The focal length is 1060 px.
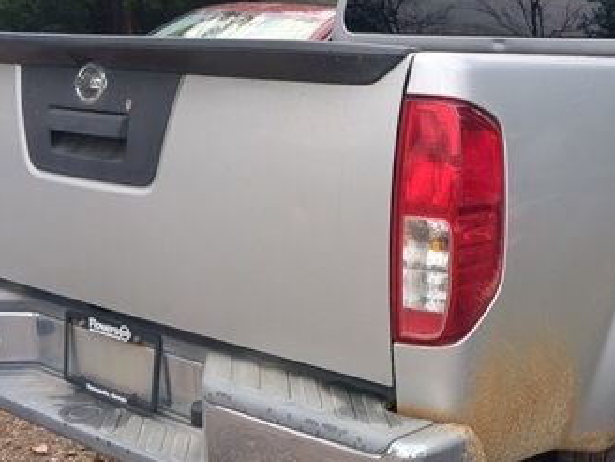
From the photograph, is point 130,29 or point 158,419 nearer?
point 158,419

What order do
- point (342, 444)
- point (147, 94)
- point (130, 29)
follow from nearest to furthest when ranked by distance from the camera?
point (342, 444) → point (147, 94) → point (130, 29)

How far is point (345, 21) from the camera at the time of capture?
4.65m

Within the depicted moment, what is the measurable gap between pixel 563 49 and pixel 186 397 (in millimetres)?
1880

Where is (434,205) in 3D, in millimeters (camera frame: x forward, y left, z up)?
(2121, -255, 51)

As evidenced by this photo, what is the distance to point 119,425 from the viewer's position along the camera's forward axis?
2.75 meters

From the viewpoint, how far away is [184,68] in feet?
8.24

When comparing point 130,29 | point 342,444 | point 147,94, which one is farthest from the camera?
point 130,29

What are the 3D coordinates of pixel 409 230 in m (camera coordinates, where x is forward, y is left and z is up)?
(2.16, -0.21, 0.00)

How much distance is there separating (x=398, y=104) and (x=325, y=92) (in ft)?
0.61

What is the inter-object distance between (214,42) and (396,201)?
622 mm

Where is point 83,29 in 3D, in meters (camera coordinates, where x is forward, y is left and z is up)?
(25.11, 5.12, 4.63)

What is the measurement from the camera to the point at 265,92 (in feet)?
7.77

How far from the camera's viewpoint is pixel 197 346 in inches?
105

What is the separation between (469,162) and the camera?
2117mm

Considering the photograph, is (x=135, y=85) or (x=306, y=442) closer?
(x=306, y=442)

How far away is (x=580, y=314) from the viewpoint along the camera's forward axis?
95.4 inches

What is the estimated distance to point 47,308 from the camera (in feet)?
9.97

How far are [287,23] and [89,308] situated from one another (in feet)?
13.1

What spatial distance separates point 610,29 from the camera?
12.0ft

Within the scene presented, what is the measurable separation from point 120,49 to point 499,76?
3.22 feet

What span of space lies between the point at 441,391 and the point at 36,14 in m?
23.6
